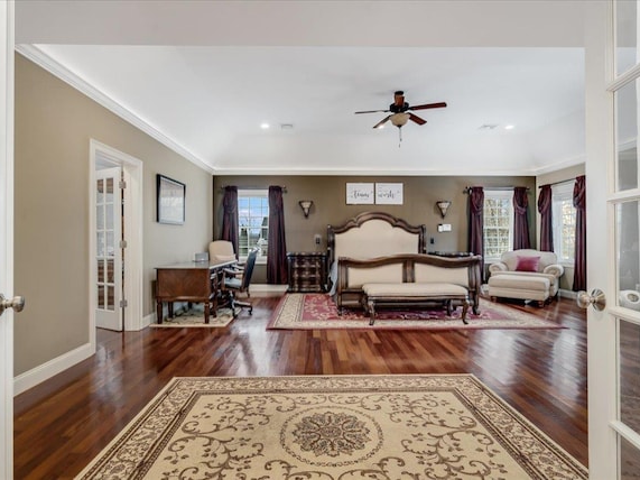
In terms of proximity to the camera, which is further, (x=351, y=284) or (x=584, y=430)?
(x=351, y=284)

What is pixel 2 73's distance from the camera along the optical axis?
3.04ft

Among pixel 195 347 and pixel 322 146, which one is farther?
pixel 322 146

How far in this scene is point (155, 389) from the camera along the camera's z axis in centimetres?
238

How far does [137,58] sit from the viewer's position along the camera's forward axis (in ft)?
10.4

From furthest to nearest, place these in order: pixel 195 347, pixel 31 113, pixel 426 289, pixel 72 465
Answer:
1. pixel 426 289
2. pixel 195 347
3. pixel 31 113
4. pixel 72 465

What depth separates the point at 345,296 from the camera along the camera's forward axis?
461 centimetres

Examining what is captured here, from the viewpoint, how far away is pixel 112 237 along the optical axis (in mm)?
3917

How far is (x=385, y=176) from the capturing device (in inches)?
272

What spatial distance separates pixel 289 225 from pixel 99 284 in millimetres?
3627

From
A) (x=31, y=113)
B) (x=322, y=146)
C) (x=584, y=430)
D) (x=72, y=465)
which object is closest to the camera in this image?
(x=72, y=465)

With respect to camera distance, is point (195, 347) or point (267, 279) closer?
point (195, 347)

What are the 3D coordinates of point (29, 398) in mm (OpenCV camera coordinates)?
(-1991, 1088, 2240)

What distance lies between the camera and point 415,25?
2027mm

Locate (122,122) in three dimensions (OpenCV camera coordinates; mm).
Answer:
(-2181, -1294, 3613)

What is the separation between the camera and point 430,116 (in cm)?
515

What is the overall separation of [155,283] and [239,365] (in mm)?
2149

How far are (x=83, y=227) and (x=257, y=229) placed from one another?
4.07 m

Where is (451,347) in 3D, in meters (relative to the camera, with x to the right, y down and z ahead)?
(1.31, 1.07, 3.28)

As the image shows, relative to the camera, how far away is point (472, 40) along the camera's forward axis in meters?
2.16

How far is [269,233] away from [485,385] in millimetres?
4967

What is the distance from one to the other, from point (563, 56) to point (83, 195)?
4.94m

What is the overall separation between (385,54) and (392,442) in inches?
134
